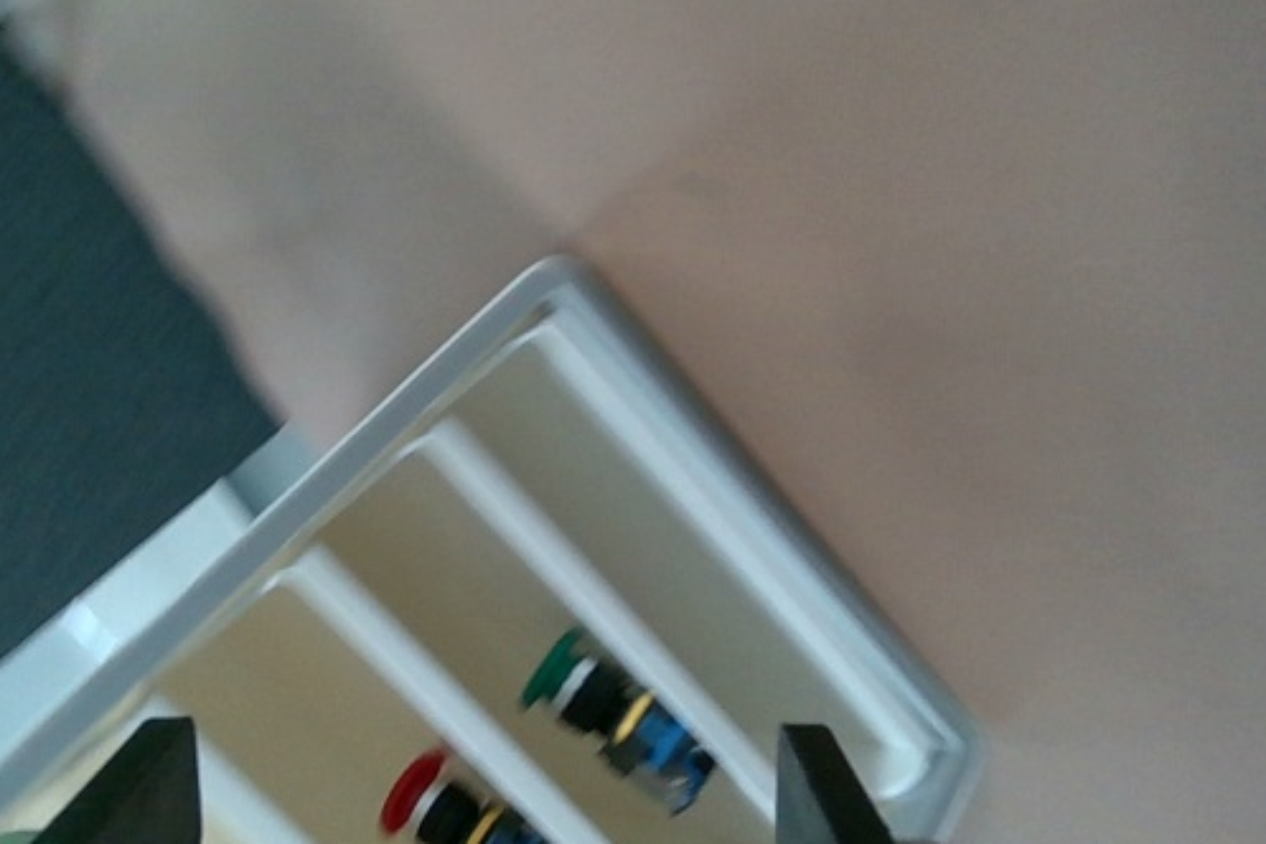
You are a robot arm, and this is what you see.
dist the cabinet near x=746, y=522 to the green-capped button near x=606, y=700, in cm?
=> 9.1 centimetres.
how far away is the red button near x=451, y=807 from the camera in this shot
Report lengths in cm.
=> 38.4 centimetres.
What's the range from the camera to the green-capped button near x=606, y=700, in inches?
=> 15.2 inches.
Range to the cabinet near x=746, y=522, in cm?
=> 40.5 centimetres.
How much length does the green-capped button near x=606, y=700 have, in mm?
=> 79 millimetres.
